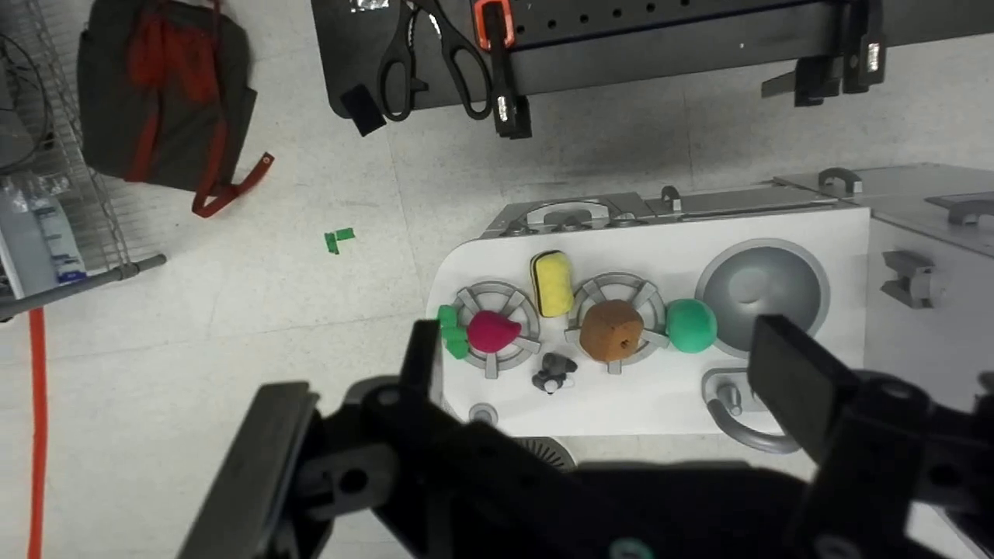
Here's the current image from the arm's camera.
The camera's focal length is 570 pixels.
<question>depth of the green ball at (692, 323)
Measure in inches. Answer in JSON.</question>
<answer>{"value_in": 28.3}</answer>
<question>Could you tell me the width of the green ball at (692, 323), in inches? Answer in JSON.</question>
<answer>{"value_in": 2.5}</answer>
